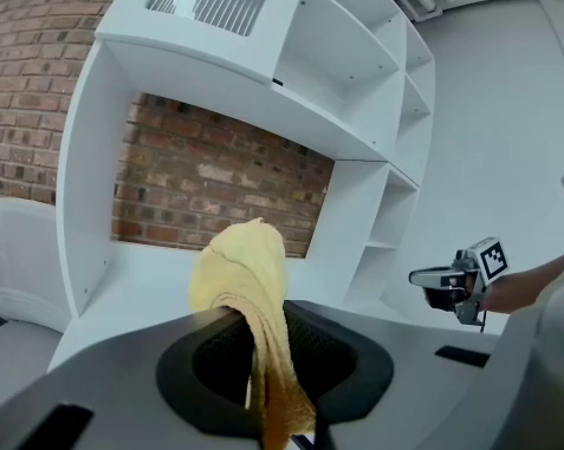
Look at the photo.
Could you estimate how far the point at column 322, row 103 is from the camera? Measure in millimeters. 570 mm
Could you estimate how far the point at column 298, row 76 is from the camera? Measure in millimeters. 497 mm
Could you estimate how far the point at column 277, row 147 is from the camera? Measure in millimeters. 619 mm
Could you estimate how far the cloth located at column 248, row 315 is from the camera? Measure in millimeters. 90 mm
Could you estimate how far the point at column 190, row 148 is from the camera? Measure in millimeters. 483 mm
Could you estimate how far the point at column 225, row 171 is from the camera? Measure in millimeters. 560 mm
